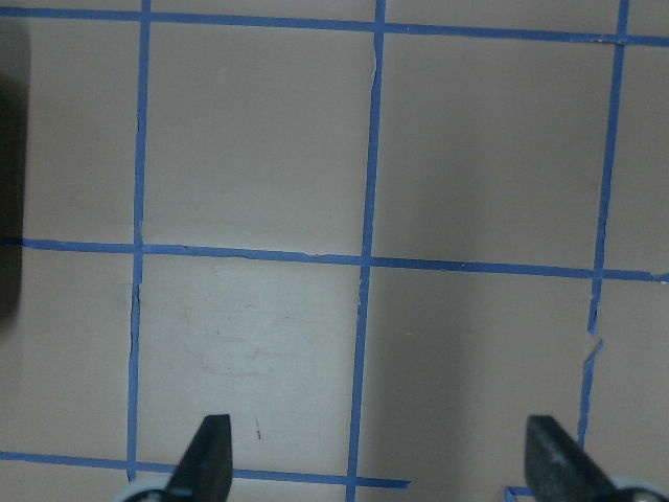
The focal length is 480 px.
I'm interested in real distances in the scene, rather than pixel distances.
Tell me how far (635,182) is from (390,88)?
268 millimetres

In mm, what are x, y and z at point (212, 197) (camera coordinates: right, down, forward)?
(-130, -58, 504)

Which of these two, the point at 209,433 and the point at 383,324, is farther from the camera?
the point at 383,324

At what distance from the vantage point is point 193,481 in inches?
4.40

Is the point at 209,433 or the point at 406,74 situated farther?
the point at 406,74

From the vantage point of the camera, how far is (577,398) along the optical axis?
1.677 feet

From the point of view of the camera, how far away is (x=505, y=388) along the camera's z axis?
512 millimetres

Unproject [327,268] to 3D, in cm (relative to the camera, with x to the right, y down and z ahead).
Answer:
(-1.0, 1.6, 50.7)

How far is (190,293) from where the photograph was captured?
0.51m

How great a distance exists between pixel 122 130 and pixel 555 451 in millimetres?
501

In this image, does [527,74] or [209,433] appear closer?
[209,433]

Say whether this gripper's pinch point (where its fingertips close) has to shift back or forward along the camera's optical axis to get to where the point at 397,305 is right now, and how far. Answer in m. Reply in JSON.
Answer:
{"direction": "forward", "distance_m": 0.348}

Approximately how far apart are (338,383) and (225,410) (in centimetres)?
12.5

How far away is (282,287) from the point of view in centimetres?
50.9

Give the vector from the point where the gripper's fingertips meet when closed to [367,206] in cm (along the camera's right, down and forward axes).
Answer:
(1.9, -10.6, 34.2)

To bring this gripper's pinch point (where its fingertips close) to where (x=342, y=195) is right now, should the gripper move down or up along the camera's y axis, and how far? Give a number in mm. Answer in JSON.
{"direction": "up", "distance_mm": 117}

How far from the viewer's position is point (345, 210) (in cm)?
50.3

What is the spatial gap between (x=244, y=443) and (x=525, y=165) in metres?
0.42

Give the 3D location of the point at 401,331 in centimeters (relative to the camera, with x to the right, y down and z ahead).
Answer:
(6.8, 8.2, 51.0)

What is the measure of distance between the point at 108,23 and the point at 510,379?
556 mm

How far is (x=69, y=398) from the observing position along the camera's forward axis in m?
0.52

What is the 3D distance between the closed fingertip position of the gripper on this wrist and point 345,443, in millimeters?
388

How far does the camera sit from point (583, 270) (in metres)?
0.50

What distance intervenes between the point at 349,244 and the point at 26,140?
35.3cm

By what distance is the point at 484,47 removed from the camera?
0.49m
